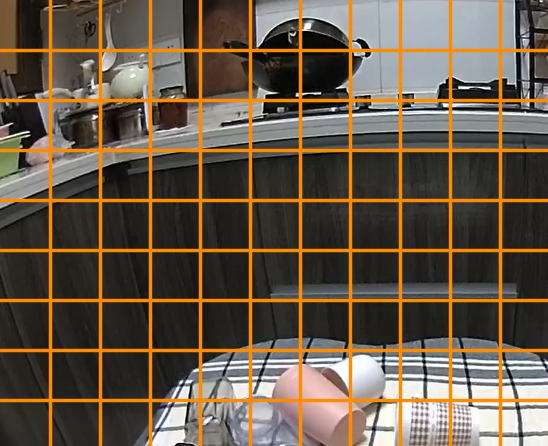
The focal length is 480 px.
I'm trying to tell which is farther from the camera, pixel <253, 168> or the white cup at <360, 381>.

Pixel <253, 168>.

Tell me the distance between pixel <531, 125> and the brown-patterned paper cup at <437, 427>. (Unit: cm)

68.5 cm.

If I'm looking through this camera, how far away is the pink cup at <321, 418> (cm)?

50.2 cm.

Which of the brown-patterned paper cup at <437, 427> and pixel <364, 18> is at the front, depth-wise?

The brown-patterned paper cup at <437, 427>.

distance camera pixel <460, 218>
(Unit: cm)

97.3 cm.

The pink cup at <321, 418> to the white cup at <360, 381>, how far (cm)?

8.4 cm.

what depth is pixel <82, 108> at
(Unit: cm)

160.1 cm.

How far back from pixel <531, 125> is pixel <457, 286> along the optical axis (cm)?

16.0 cm.

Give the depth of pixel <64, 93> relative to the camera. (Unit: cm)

153.6 cm.

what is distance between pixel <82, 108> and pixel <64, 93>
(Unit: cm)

9.5 cm.

